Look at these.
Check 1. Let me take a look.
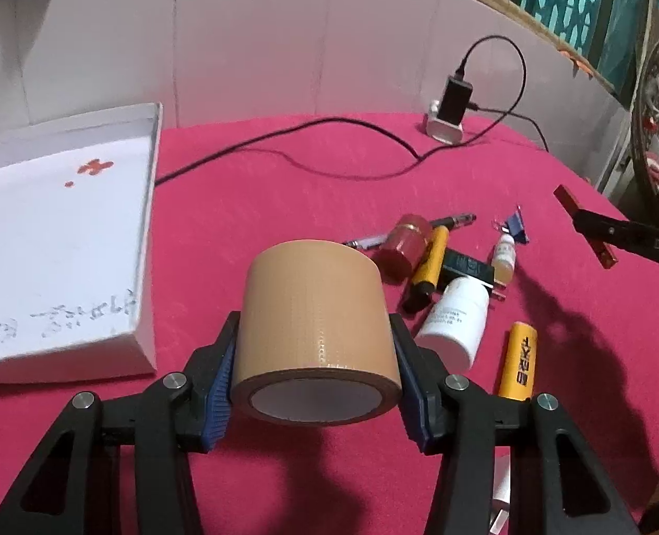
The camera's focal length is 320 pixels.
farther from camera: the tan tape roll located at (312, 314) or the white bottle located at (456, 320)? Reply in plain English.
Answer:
From the camera's viewpoint, the farther of the tan tape roll located at (312, 314) and the white bottle located at (456, 320) is the white bottle.
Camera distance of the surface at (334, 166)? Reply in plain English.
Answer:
The range from the camera to the surface at (334, 166) is 0.326 meters.
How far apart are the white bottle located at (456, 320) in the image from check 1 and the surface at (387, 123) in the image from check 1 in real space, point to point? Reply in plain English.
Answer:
Straight-line distance, the white bottle located at (456, 320) in the image from check 1 to the surface at (387, 123) in the image from check 1: 0.370 meters.
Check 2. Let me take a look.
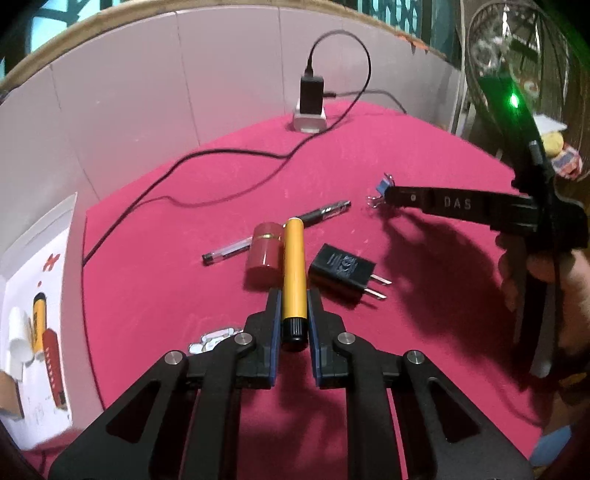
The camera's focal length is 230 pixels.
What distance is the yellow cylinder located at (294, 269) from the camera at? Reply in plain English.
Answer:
The scene depth at the yellow cylinder located at (294, 269) is 0.120 meters.
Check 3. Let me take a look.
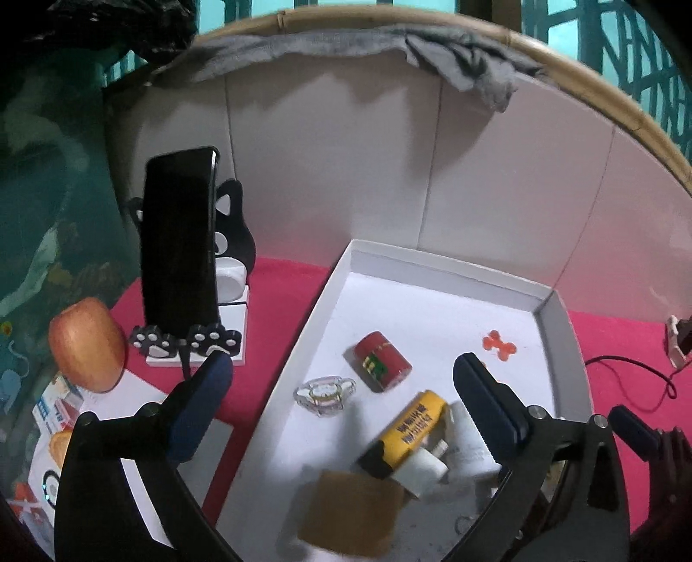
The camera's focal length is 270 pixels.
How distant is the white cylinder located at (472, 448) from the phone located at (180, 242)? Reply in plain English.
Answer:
The distance separating the phone located at (180, 242) and the white cylinder located at (472, 448) is roughly 0.260 meters.
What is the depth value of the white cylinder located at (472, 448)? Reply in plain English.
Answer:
The camera sees the white cylinder located at (472, 448) at a depth of 0.129 meters.
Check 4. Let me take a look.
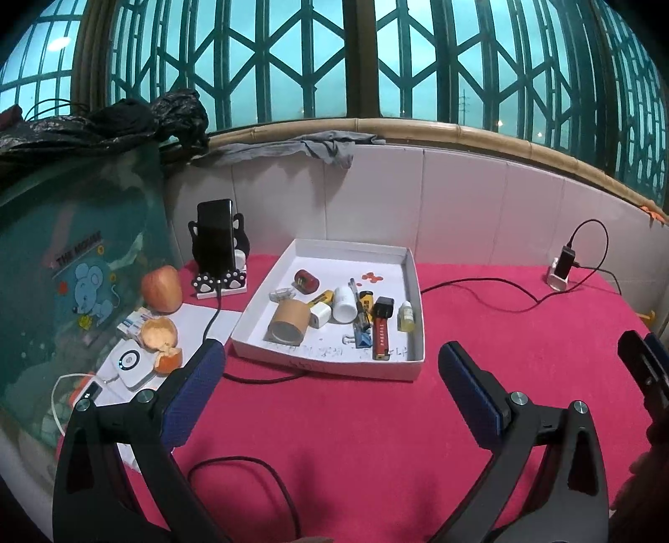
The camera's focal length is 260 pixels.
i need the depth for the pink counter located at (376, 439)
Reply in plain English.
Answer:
The camera is separated from the pink counter located at (376, 439) by 0.240 meters.
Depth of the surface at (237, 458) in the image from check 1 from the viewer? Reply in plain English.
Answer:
Relative to the camera, the surface at (237, 458) in the image from check 1 sits at a depth of 0.130 meters.
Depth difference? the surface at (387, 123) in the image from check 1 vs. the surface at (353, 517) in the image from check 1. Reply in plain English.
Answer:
Behind the surface at (353, 517) in the image from check 1, at a greater camera distance, sits the surface at (387, 123) in the image from check 1, by 0.325 meters.
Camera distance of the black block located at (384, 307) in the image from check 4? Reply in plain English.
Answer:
The black block located at (384, 307) in the image from check 4 sits 0.379 meters from the camera.
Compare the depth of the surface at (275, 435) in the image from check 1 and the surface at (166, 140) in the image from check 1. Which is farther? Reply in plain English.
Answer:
Comparing the surface at (166, 140) in the image from check 1 and the surface at (275, 435) in the image from check 1, the more distant object is the surface at (166, 140) in the image from check 1.
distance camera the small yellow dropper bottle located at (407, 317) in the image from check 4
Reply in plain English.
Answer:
From the look of it, the small yellow dropper bottle located at (407, 317) in the image from check 4 is 0.374 meters from the camera.
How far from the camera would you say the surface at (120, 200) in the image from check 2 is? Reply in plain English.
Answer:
The photo places the surface at (120, 200) in the image from check 2 at a depth of 0.256 meters.
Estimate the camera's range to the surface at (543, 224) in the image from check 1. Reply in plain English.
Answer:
The surface at (543, 224) in the image from check 1 sits 0.326 meters from the camera.
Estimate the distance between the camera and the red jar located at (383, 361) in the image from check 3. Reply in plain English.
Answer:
The distance from the camera to the red jar located at (383, 361) in the image from check 3 is 0.188 meters.
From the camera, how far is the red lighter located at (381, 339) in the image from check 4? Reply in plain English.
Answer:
From the look of it, the red lighter located at (381, 339) in the image from check 4 is 0.347 meters from the camera.
